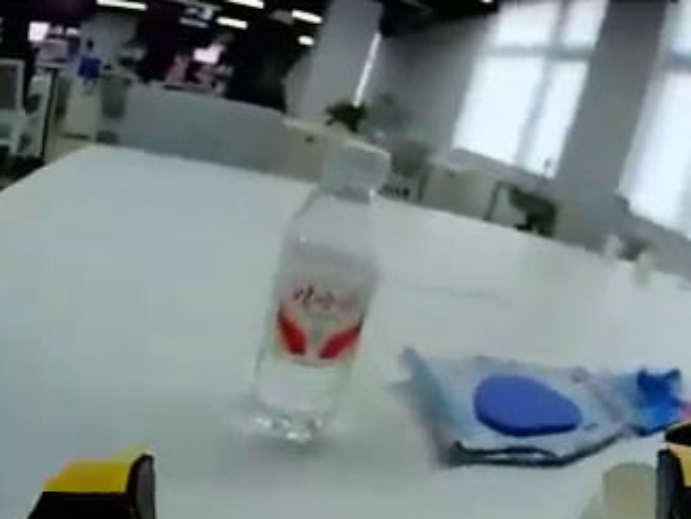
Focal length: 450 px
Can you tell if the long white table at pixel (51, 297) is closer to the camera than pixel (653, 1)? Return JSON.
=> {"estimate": true}
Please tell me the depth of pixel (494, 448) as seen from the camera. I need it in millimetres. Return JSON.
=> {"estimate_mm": 281}
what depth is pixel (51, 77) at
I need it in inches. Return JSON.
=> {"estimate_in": 105.8}
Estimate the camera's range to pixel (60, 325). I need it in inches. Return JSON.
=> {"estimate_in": 11.6}
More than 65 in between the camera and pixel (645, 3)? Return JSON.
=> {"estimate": true}
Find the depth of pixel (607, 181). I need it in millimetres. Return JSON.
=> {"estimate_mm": 2697}
